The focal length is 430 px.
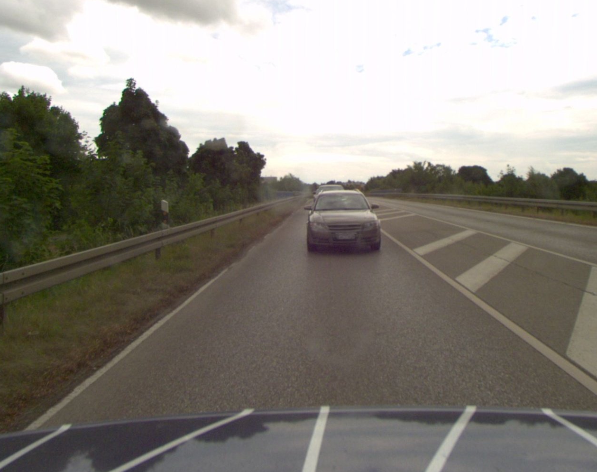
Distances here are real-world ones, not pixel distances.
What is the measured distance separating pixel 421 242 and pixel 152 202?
8151 mm

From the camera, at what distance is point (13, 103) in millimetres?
26683

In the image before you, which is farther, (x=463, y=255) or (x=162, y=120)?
(x=162, y=120)

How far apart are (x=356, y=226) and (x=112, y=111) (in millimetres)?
17804

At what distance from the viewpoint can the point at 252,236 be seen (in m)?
13.5

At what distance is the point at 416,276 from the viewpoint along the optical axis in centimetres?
776

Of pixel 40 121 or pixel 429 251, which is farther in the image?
pixel 40 121

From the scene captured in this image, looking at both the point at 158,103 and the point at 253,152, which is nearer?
the point at 158,103

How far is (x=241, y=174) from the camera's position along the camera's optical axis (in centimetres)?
5210

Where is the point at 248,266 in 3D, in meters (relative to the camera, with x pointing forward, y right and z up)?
(9.41, -1.04, -0.63)

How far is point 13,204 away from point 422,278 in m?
7.13

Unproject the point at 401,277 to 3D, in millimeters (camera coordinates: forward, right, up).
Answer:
(7699, 1851, -728)

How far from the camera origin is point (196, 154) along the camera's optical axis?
44.3 meters

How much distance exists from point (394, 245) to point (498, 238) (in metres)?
3.18

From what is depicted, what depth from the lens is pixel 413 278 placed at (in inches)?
299

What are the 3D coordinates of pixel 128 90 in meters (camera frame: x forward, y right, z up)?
(22.10, -8.66, 7.50)

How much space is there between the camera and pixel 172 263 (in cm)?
876

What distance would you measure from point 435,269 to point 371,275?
1353 millimetres

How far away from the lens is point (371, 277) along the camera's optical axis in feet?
25.6

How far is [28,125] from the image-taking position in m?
25.6

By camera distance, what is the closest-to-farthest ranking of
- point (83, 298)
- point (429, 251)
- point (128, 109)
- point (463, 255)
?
point (83, 298) < point (463, 255) < point (429, 251) < point (128, 109)

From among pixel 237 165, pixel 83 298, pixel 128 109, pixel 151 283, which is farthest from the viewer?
pixel 237 165

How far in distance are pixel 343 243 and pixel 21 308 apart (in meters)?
6.11
